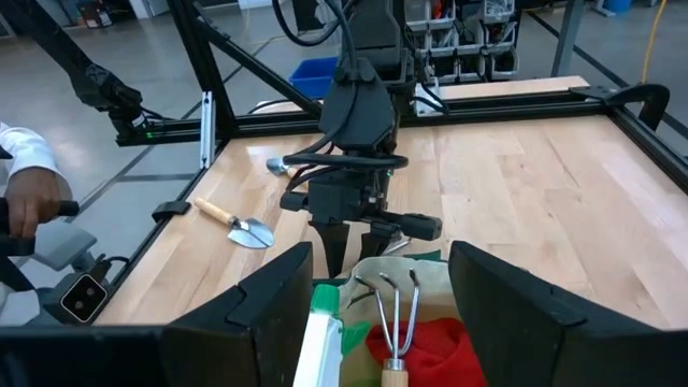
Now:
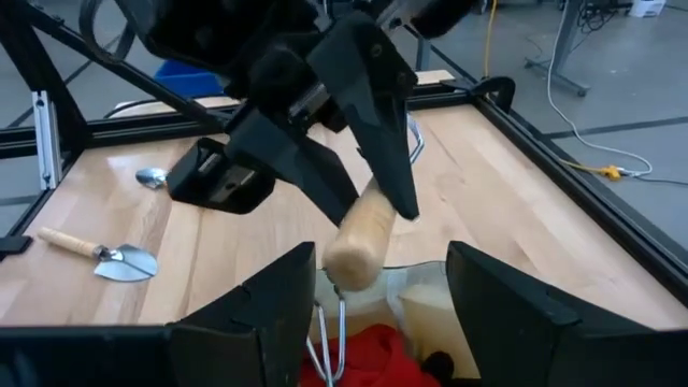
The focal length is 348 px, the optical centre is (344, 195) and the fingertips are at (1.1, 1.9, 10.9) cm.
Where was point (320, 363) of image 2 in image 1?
[390, 339]
